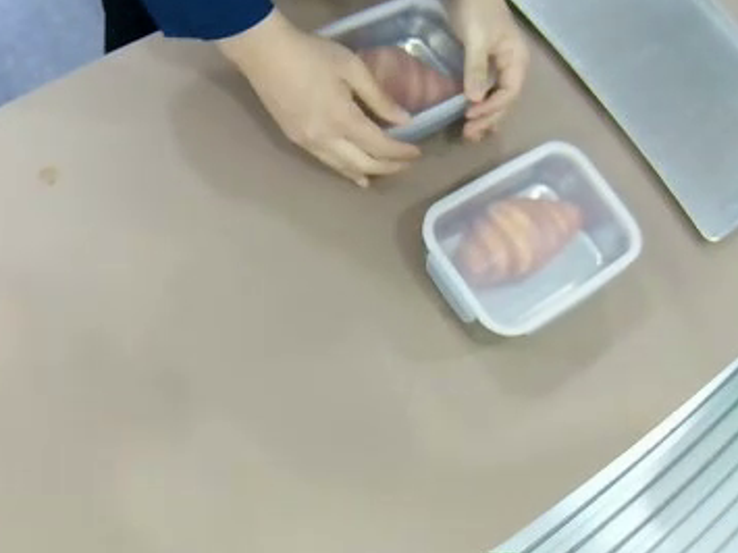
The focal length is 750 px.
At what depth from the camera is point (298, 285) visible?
0.661m

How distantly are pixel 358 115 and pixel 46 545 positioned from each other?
1.455 feet

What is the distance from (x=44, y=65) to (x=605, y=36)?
144.4 cm

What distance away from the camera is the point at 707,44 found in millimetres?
885

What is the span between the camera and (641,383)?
0.686 metres

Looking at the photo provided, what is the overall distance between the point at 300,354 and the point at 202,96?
0.913ft

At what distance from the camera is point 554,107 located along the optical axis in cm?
79.1

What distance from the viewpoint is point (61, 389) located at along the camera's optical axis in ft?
1.935

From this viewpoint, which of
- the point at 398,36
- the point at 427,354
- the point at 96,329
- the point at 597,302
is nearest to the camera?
the point at 96,329

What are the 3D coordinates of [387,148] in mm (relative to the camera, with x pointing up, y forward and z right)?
(111, 651, 18)

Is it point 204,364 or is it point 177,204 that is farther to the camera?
point 177,204

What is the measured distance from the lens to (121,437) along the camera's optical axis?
0.585 meters

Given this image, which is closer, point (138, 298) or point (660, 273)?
point (138, 298)

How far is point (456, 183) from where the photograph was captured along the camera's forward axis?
73.0 cm

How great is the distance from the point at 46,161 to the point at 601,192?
0.521m

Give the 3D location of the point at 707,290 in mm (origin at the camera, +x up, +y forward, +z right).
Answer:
(-6, 741, 357)

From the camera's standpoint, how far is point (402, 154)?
2.172 ft

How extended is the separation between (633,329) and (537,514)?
207mm

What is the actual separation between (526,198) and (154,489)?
42.3 cm

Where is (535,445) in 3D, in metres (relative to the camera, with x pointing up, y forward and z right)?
(-0.145, 0.644, 0.149)

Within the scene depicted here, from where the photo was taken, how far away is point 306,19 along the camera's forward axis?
2.549 feet

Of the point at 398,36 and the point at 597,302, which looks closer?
the point at 597,302

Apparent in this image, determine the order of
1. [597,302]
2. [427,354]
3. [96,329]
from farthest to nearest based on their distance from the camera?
[597,302], [427,354], [96,329]
